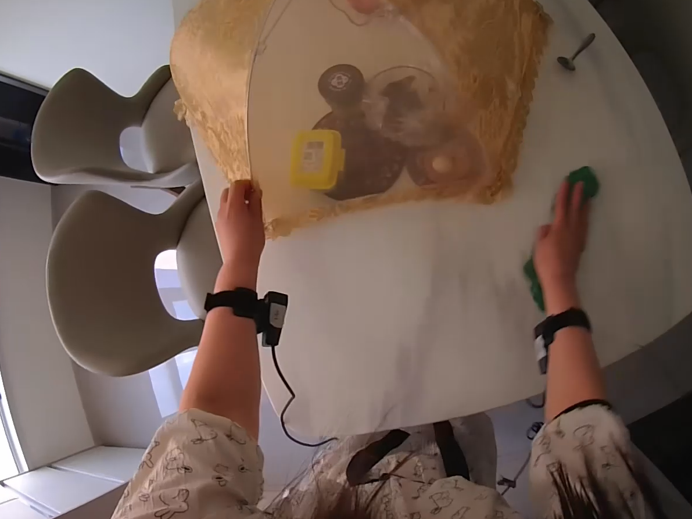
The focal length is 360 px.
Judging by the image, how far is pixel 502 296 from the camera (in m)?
0.478

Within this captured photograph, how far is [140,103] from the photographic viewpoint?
1.089 metres

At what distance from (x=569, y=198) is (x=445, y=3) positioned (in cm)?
30.6

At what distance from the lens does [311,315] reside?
0.615 meters

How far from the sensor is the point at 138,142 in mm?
1072

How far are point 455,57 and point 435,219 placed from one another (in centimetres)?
24.0

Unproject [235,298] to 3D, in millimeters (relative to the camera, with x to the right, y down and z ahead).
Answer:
(-127, 44, 394)

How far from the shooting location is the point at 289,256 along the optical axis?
2.209 feet

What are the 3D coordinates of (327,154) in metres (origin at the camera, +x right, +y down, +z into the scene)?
(-0.024, -0.147, 0.486)

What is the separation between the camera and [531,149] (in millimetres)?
481

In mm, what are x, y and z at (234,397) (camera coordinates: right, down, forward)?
(-112, 141, 334)

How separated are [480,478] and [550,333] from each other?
0.845 feet

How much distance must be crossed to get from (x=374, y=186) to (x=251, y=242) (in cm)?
21.0

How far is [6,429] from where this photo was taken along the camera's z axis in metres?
1.092

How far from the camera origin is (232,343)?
0.367 m

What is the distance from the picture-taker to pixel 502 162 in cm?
47.2

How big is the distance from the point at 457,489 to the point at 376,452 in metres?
0.182
